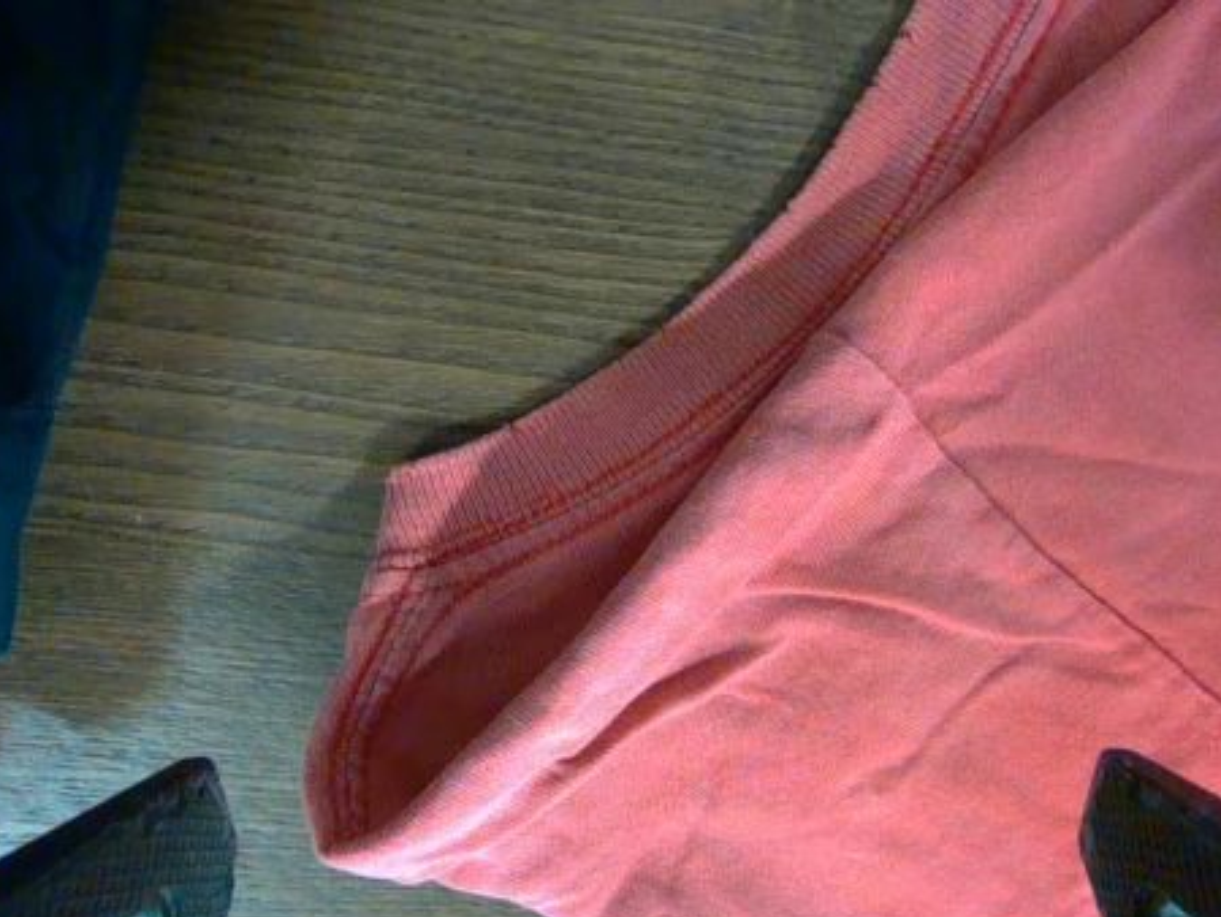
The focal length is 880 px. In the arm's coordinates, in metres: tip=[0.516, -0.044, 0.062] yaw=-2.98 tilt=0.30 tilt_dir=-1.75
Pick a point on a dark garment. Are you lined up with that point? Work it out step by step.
Dark garment: at (14, 71)
Spot straight below the gripper: (623, 626)
Offset right in the image ~ -0.080 m
Offset up in the image ~ 0.083 m
Image right, in the arm's axes = (cos(yaw), sin(yaw)) = (cos(-2.98), sin(-2.98)) = (-0.987, -0.161)
Image up, in the arm's axes = (-sin(yaw), cos(yaw)) = (0.161, -0.987)
Move = offset right * image right + offset up * image up = -0.080 * (-0.987, -0.161) + 0.083 * (0.161, -0.987) = (0.092, -0.069) m
New position = tip + move = (0.516, -0.044) + (0.092, -0.069) = (0.608, -0.113) m
Distance to move = sqrt(0.092**2 + (-0.069)**2) = 0.115 m
Lined up (within 0.02 m)? 0.115 >= 0.02, so no
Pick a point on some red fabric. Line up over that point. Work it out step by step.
Red fabric: at (1045, 484)
Spot straight below the gripper: (623, 626)
Offset right in the image ~ 0.079 m
Offset up in the image ~ 0.024 m
Image right, in the arm's axes = (cos(yaw), sin(yaw)) = (cos(-2.98), sin(-2.98)) = (-0.987, -0.161)
Image up, in the arm's axes = (-sin(yaw), cos(yaw)) = (0.161, -0.987)
Move = offset right * image right + offset up * image up = 0.079 * (-0.987, -0.161) + 0.024 * (0.161, -0.987) = (-0.074, -0.036) m
New position = tip + move = (0.516, -0.044) + (-0.074, -0.036) = (0.442, -0.080) m
Distance to move = sqrt((-0.074)**2 + (-0.036)**2) = 0.082 m
Lined up already (within 0.02 m)? 0.082 >= 0.02, so no
